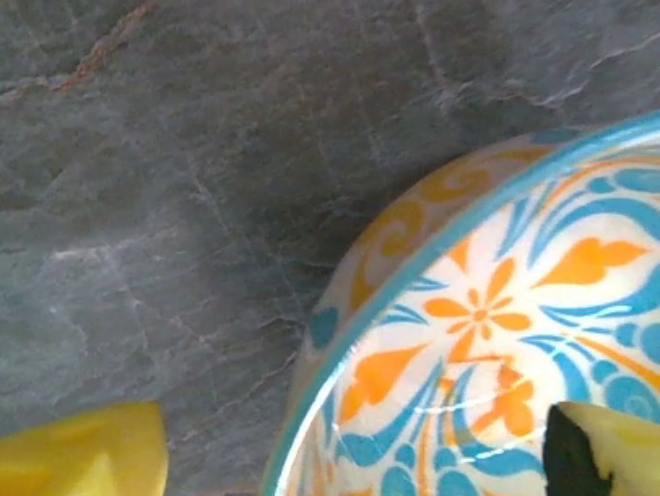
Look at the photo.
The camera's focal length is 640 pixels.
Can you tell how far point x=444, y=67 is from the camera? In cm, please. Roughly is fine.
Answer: 12 cm from the camera.
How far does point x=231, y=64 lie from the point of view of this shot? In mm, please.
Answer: About 110 mm.
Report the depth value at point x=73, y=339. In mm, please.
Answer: The depth is 128 mm.
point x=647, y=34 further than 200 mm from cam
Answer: no
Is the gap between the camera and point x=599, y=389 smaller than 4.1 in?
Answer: no
